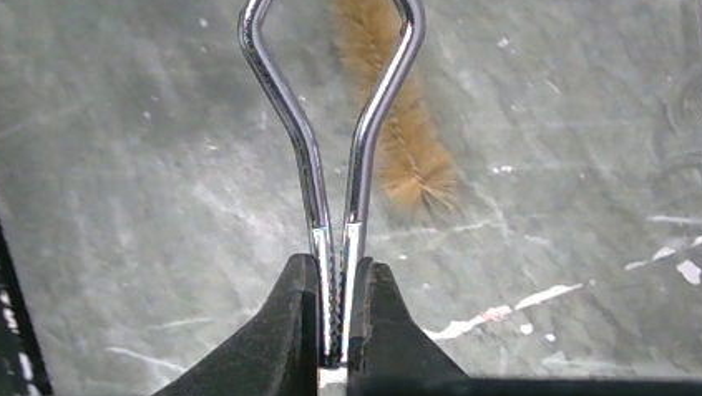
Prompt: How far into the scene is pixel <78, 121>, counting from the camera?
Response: about 30.8cm

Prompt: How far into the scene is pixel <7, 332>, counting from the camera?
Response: about 31.2cm

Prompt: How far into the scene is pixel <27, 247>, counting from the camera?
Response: about 31.2cm

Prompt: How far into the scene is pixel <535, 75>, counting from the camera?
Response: about 26.2cm

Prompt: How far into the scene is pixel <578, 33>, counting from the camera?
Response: about 25.9cm

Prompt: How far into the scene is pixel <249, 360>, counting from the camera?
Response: about 9.3cm

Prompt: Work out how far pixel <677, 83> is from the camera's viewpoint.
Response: about 25.0cm

